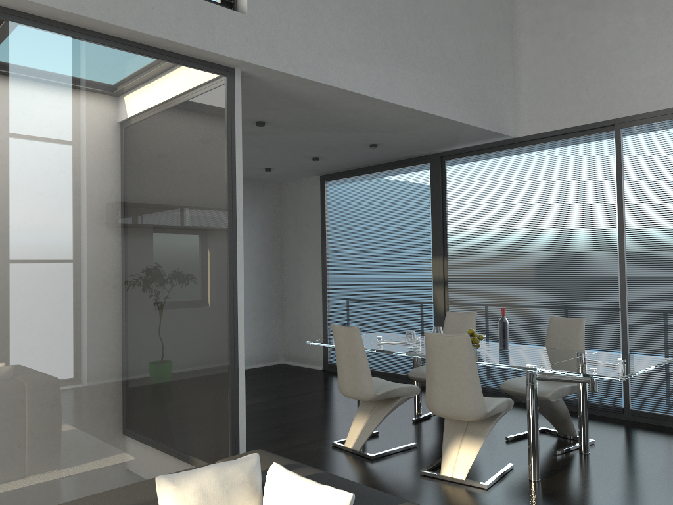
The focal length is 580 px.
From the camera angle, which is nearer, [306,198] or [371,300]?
[371,300]

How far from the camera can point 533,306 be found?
5829mm

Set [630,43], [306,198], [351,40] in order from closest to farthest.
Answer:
[351,40], [630,43], [306,198]

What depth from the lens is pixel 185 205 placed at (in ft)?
11.5

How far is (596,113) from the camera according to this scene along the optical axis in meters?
5.39

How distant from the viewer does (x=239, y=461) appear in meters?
1.97

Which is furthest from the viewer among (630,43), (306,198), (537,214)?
(306,198)

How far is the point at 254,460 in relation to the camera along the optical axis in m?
2.00

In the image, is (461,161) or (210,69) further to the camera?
(461,161)

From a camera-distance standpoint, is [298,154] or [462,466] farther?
[298,154]

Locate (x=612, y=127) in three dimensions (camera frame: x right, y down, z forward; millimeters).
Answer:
(2519, -1141, 5311)

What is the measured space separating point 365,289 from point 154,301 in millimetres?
4401

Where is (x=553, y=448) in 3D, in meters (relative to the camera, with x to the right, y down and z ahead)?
(1.64, 1.48, 4.42)

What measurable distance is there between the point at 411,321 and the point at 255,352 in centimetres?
257

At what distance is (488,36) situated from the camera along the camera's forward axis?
5.68m

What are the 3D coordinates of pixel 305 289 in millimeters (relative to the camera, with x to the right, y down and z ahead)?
(-447, 532, 8354)

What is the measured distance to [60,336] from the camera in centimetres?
300

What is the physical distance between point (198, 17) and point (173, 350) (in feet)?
6.45

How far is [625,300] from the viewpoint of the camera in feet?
17.1

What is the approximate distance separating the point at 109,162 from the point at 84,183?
0.19 metres

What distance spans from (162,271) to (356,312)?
4472 mm

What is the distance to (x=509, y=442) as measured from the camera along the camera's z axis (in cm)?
457

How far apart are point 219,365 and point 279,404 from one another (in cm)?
256
